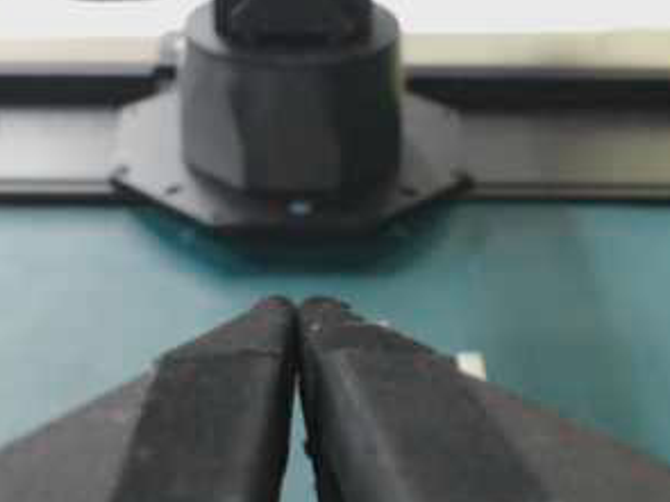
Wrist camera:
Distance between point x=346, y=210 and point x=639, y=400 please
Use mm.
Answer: 191 mm
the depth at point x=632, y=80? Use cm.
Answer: 91.9 cm
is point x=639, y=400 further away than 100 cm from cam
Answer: nope
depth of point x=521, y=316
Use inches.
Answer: 27.8 in
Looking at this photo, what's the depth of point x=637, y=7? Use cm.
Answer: 111.0 cm
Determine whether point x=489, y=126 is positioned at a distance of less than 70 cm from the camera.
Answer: nope
